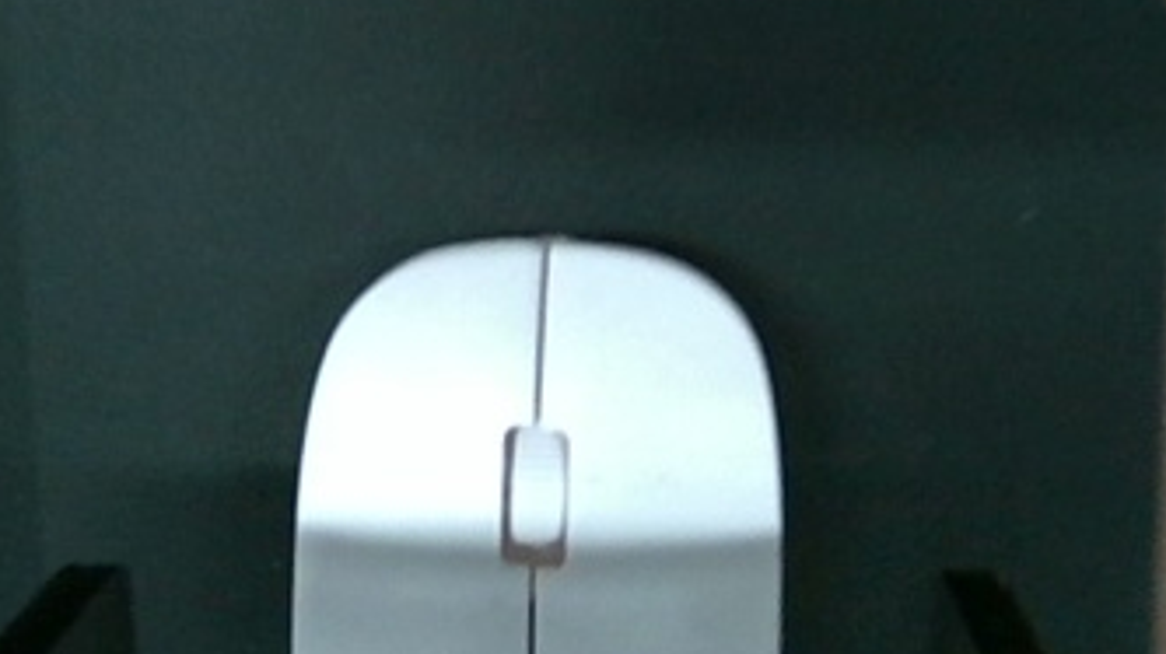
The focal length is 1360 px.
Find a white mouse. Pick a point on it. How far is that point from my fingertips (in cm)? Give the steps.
Where the fingertips would meet: at (531, 646), depth ≈ 16.4 cm
White mouse: at (540, 505), depth ≈ 15.7 cm
Forward = object depth - fingertip depth = 15.7 - 16.4 = -0.7 cm
Right of the fingertips ≈ 0.2 cm
Down from the fingertips ≈ -1.9 cm
Distance = √(forward² + right² + down²) = √((-0.7)² + 0.2² + (-1.9)²) = 2.0 cm
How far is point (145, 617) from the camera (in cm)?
18.1
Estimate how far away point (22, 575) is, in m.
0.18
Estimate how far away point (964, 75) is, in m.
0.17
